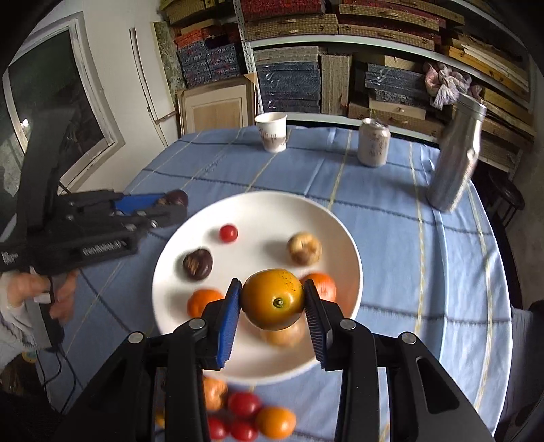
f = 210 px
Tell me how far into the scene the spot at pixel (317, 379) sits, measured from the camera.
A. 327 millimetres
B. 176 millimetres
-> B.
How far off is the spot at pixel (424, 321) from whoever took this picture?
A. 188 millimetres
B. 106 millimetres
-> A.
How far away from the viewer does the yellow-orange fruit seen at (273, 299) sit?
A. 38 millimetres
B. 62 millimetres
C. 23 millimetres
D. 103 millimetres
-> D.
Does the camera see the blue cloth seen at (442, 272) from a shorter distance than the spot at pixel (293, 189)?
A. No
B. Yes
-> B.
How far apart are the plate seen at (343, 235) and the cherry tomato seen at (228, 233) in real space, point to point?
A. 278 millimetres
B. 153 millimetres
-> B.
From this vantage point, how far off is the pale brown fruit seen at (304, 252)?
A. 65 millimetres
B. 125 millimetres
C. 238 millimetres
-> C.
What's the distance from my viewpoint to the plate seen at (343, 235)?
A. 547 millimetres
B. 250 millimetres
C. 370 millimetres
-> B.
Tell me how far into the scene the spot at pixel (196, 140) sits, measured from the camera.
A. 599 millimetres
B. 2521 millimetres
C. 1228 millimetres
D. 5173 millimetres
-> A.
